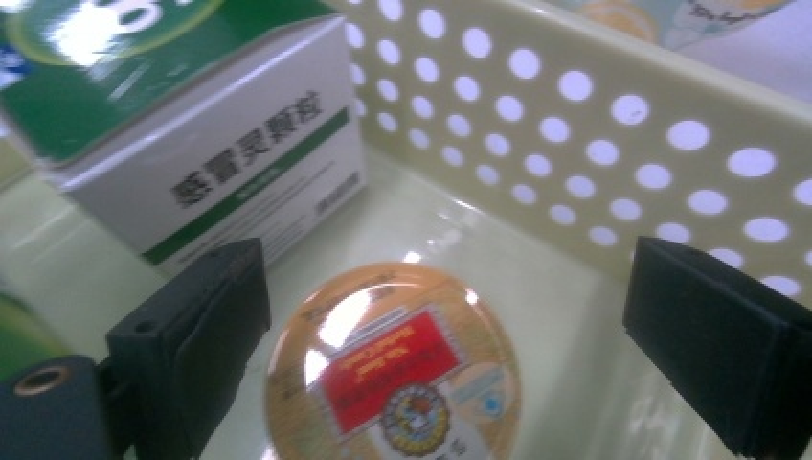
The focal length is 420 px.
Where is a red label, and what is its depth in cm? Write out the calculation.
Position in the image: (406, 355)
Endpoints: (329, 403), (442, 334)
Size in the image = √((442 − 329)² + (403 − 334)²) = 132 px
Real size ≈ 3.6 cm
Distance = focal length × real size ÷ size in the image = 420 × 3.6 ÷ 132 = 11.5 cm
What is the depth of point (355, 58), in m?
0.149
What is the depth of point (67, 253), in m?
0.154
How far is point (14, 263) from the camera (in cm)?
15.1
